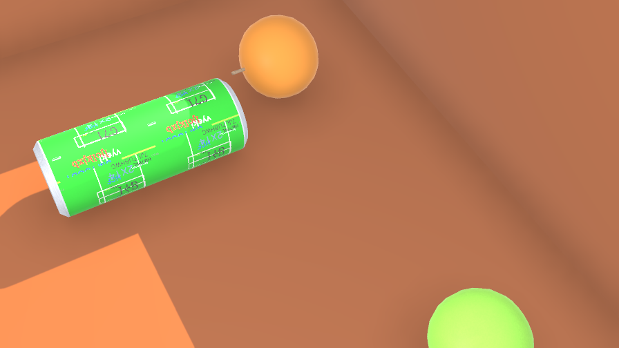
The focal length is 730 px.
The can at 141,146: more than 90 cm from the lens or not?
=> nope
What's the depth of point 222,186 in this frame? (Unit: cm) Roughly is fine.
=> 51 cm
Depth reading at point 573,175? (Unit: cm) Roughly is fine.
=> 45 cm
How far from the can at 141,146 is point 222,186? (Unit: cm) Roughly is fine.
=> 7 cm
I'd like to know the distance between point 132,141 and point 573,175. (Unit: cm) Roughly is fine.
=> 28 cm
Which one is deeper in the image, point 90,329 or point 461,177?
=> point 461,177
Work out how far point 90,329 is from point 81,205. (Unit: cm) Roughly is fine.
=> 8 cm
